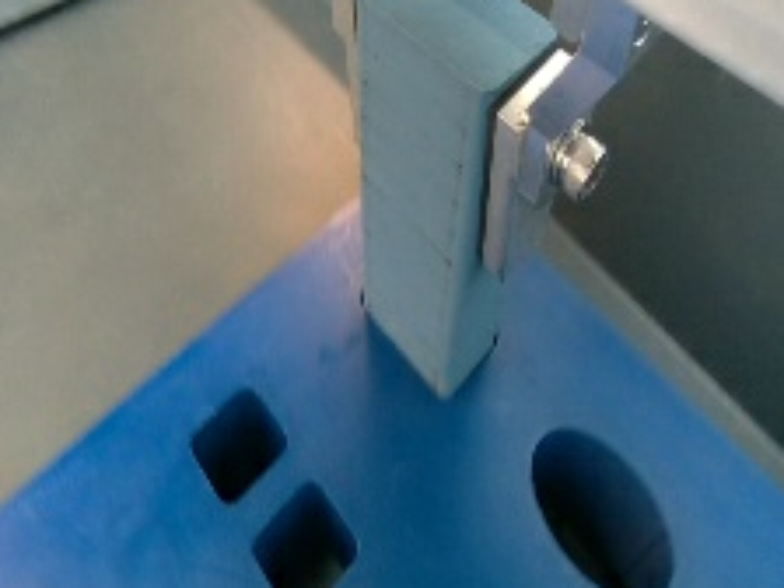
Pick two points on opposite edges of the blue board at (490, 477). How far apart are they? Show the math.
Physical size ~ 21.5 cm
Edge pixels: (40, 477), (764, 477)
Size in pixels = 764 - 40 = 724 px
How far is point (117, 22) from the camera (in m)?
0.34
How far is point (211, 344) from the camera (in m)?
0.18
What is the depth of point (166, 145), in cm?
29.0
